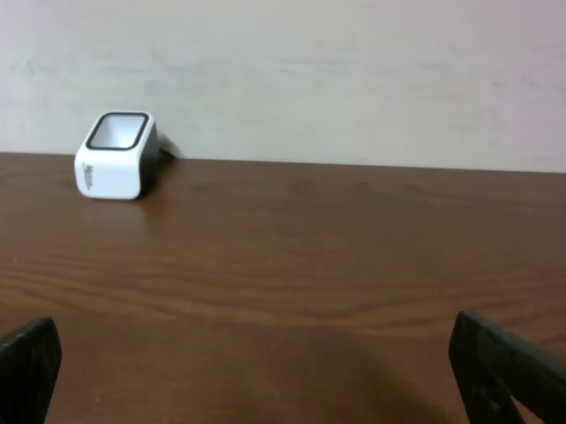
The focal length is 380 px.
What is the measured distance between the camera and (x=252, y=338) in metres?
0.302

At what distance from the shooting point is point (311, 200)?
49.5cm

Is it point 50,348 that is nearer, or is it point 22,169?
point 50,348

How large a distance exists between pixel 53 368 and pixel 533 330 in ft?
1.149

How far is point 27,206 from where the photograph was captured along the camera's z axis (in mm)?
463

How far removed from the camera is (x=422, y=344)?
30.4cm

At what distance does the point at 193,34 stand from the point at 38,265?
354mm

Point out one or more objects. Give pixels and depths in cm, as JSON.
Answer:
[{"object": "scanner", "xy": [118, 157], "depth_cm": 45.9}, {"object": "pale wall", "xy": [351, 72], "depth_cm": 52.7}]

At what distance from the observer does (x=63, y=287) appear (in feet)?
1.122

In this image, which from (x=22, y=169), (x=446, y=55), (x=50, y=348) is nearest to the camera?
(x=50, y=348)

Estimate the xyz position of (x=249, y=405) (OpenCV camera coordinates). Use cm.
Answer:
(-2.3, 12.9, 25.3)

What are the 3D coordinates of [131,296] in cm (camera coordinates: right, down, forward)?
(-13.8, 7.7, 33.7)

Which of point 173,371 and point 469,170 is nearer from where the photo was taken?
point 173,371

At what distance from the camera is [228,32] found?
0.510 m

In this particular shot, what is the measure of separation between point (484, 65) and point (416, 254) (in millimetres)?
287

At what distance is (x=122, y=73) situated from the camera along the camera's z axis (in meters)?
0.543

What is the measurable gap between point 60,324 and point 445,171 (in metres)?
0.526

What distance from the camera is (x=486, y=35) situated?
49.7 centimetres
